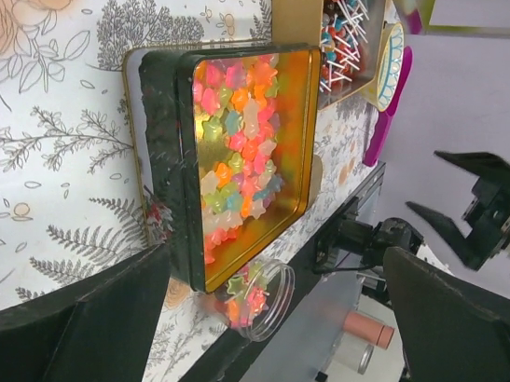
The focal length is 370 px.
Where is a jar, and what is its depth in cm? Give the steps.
Pixel: (251, 303)
Edges: (228, 327), (278, 260)
Apparent size = √((278 - 228)² + (327 - 260)²) = 84 px
Real size ≈ 8.3 cm
Depth = focal length × real size / apparent size = 370 × 8.3 / 84 = 36.6 cm
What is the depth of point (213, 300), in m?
0.357
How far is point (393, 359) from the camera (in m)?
2.723
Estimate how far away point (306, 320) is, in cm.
71.0
